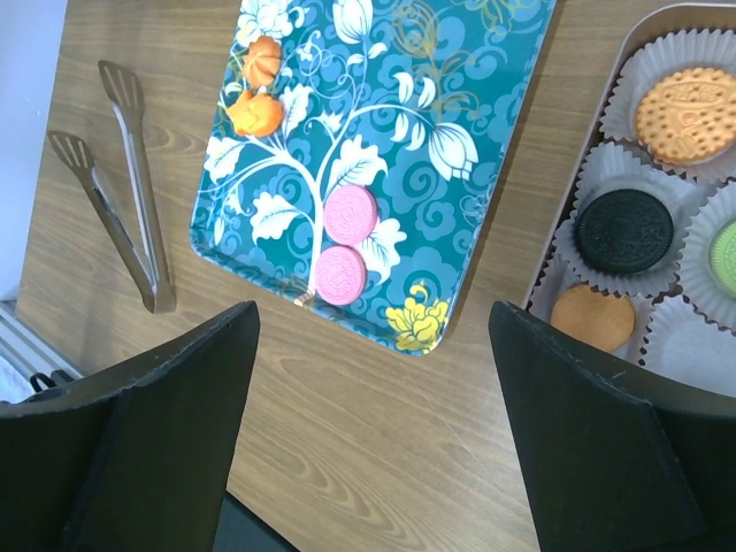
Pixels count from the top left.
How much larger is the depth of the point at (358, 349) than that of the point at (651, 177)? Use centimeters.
roughly 10.4 centimetres
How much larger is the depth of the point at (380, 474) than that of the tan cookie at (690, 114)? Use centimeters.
roughly 10.4 centimetres
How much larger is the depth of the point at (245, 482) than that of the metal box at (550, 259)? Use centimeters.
roughly 13.8 centimetres
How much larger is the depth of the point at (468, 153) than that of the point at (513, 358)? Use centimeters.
roughly 17.0 centimetres
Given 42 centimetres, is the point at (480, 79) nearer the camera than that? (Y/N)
Y
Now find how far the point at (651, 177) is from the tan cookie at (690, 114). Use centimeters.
roughly 3.4 centimetres
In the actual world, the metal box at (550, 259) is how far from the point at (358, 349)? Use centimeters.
roughly 15.4 centimetres
